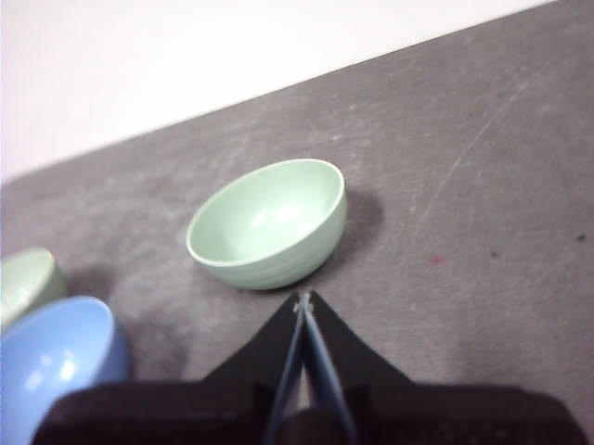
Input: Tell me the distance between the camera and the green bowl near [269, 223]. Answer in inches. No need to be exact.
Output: Approx. 15 in.
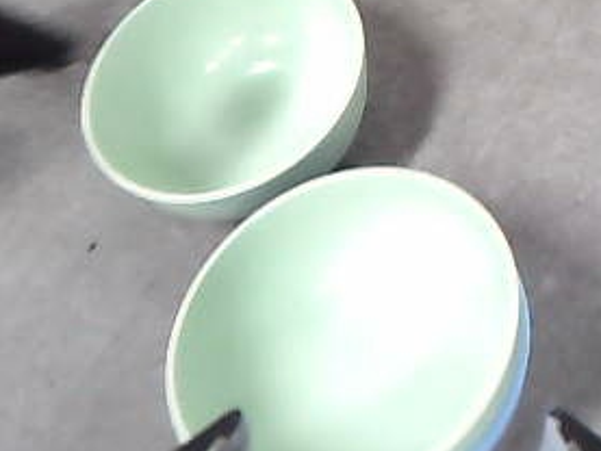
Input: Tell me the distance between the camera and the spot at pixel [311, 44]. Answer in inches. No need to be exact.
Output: Approx. 19 in.
